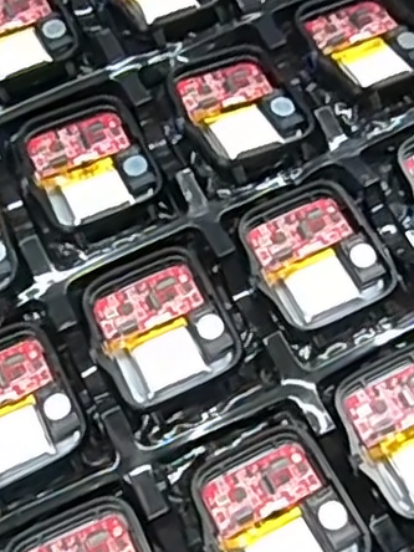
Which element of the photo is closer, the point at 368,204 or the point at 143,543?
the point at 143,543

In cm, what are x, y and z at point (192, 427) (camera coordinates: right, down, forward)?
(-0.4, 4.2, 22.0)

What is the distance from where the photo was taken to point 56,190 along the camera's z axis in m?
0.24

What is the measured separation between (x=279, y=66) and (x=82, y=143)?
6.8cm

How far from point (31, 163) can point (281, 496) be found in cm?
12.3

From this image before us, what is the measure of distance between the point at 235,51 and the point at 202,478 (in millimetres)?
136

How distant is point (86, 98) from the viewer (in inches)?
9.86

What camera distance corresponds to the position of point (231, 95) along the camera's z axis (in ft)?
0.82

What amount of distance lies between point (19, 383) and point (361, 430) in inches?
3.77

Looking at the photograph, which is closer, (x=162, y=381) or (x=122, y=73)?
(x=162, y=381)

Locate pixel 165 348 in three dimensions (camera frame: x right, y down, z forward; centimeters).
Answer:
(-1.2, 2.1, 22.6)

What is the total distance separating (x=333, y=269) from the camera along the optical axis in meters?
0.23

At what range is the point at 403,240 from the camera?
242 mm

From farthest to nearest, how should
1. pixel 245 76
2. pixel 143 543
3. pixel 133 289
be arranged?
pixel 245 76 > pixel 133 289 > pixel 143 543

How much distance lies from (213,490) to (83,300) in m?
0.07

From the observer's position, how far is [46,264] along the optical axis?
0.755ft

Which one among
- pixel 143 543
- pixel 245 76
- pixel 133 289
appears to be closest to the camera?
pixel 143 543

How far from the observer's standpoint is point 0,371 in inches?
8.79

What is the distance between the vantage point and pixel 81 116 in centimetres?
24.9

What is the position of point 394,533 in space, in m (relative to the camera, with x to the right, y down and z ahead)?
(0.049, 0.067, 0.205)

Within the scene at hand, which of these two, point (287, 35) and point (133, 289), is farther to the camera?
point (287, 35)

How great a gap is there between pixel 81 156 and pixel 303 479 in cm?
11.7

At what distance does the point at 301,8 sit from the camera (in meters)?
0.26
